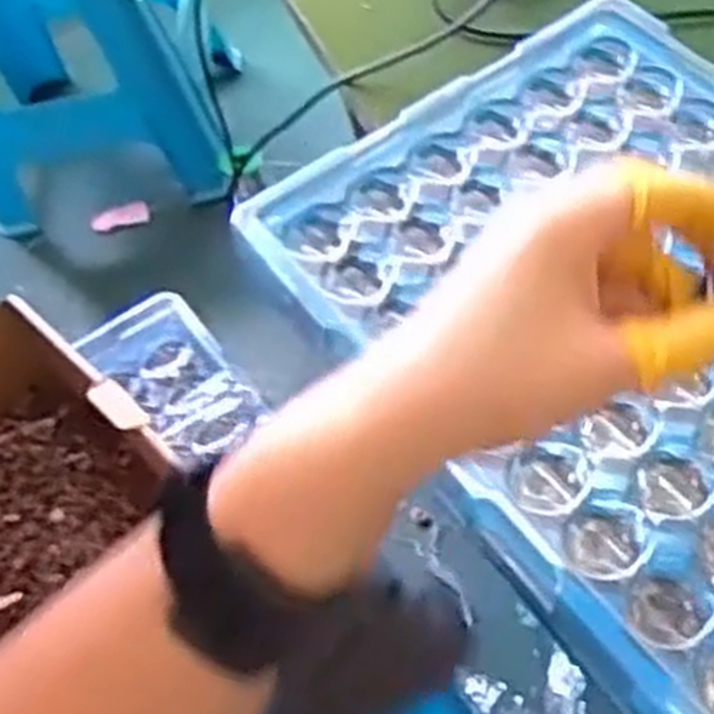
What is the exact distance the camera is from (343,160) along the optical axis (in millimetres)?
600

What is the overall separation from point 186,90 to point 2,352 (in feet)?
3.621

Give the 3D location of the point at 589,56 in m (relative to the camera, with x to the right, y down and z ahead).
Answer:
(0.139, -0.181, 0.626)

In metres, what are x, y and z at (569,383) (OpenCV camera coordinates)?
(0.063, 0.008, 0.318)

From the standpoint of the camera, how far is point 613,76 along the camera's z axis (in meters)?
0.616

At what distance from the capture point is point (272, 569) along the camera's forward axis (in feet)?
1.132

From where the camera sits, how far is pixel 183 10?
5.865ft

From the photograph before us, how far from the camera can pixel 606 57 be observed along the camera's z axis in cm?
62.7

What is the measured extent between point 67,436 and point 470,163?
316 mm

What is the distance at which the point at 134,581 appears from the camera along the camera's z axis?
0.378m

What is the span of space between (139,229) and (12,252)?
0.189 m

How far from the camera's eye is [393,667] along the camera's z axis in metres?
0.358

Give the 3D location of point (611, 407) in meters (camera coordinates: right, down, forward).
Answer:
(0.118, 0.024, 0.489)

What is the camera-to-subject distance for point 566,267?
315 mm

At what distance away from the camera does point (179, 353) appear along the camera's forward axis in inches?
31.66

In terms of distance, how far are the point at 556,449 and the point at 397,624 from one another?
0.506 ft
